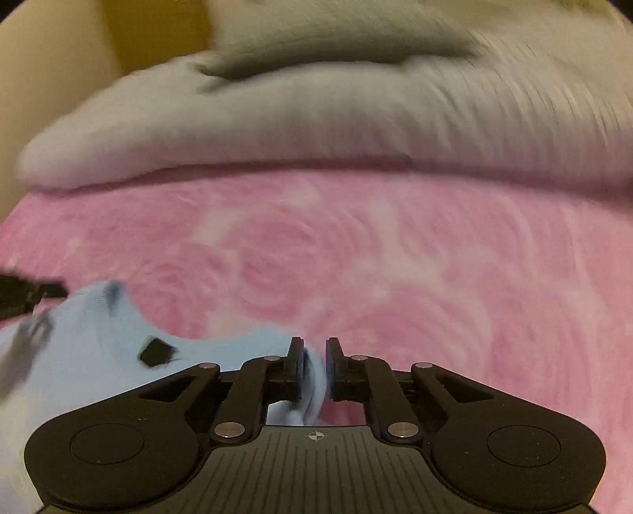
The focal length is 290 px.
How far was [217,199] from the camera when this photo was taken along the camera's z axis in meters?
0.28

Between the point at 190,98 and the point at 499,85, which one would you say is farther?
the point at 190,98

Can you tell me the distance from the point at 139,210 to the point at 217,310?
19.7 centimetres

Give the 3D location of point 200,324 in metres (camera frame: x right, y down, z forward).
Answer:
(-0.081, 0.035, 0.193)

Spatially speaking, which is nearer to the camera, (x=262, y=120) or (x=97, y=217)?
(x=262, y=120)

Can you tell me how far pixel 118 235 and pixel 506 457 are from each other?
0.36 m

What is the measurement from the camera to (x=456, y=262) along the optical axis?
191 mm

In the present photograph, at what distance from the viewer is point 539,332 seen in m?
0.15

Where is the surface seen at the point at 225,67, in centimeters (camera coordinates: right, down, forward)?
(-10.6, -24.1, 26.7)

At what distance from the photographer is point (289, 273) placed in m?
0.21

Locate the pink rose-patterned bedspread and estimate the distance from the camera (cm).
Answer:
[435, 277], 18.6 cm

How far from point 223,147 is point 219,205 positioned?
62mm

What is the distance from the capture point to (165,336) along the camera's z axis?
16.7cm

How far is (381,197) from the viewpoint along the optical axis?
0.791 feet

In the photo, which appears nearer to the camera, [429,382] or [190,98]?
[429,382]

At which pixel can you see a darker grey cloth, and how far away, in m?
(336, 40), 0.275 m

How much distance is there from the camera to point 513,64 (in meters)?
0.18

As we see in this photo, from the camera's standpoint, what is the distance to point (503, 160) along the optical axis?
24.3 cm

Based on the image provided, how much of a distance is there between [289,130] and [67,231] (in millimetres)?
357
